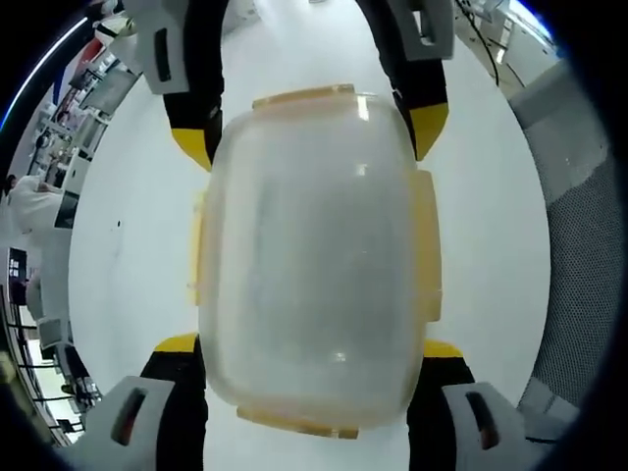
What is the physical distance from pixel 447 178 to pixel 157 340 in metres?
0.356

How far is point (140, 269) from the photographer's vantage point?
8.10 inches

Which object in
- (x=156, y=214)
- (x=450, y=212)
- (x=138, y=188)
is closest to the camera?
(x=450, y=212)

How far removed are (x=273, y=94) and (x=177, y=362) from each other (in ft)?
0.859

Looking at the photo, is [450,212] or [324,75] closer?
[450,212]

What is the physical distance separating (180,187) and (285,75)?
19.3 centimetres

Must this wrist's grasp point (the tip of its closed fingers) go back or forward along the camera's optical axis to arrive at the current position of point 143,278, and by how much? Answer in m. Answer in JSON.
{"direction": "forward", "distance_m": 0.078}

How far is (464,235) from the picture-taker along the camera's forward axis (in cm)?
13.3

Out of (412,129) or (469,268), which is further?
(469,268)

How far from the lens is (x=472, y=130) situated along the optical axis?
0.461 ft

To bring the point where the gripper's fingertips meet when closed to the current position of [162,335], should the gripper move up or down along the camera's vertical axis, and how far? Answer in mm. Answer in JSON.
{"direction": "down", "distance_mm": 60}

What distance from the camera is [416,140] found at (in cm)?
8.3

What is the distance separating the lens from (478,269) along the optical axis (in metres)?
0.126

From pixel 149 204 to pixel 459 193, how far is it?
0.355 meters

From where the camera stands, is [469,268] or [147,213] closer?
[469,268]

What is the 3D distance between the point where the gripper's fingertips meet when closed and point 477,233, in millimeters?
150

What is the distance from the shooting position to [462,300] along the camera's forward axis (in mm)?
126

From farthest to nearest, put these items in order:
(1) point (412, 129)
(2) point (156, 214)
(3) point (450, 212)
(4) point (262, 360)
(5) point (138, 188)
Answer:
1. (5) point (138, 188)
2. (2) point (156, 214)
3. (3) point (450, 212)
4. (4) point (262, 360)
5. (1) point (412, 129)

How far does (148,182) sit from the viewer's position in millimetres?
228

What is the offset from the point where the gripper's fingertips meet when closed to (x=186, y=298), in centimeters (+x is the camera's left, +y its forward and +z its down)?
(12.5, 5.6, 0.7)

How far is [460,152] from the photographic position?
0.142 meters

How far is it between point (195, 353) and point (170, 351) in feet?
0.042

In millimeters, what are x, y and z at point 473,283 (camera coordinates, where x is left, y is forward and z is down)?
(-128, 125, 32)

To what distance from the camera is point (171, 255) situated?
192mm

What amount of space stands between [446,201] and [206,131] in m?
0.173

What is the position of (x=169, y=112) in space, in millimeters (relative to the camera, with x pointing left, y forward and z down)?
(68, 67, -62)

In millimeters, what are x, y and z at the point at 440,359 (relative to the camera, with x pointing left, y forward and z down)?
(-57, 68, 52)
